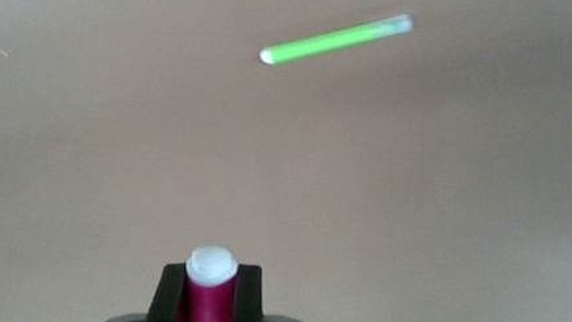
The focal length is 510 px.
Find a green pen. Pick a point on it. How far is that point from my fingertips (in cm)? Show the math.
Where the fingertips would meet: pixel (215, 297), depth ≈ 16.4 cm
Green pen: pixel (303, 47), depth ≈ 46.2 cm
Ahead = object depth − fingertip depth = 46.2 − 16.4 = 29.8 cm
Right of the fingertips ≈ 6.0 cm
Down from the fingertips ≈ -11.8 cm
Total distance = √(ahead² + right² + down²) = √(29.8² + 6.0² + (-11.8)²) = 32.6 cm
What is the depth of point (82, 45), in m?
0.472
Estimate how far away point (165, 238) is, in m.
0.553
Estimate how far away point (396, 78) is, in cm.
47.3
